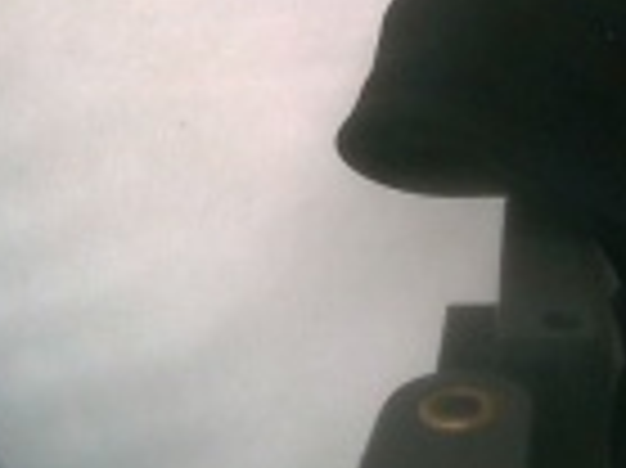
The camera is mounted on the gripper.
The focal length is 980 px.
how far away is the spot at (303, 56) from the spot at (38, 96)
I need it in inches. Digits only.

1.9

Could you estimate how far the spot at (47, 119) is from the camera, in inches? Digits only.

7.6

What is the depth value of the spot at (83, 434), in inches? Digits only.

8.0

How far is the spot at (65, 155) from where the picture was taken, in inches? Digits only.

7.6

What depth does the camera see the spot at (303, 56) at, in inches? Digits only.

7.4

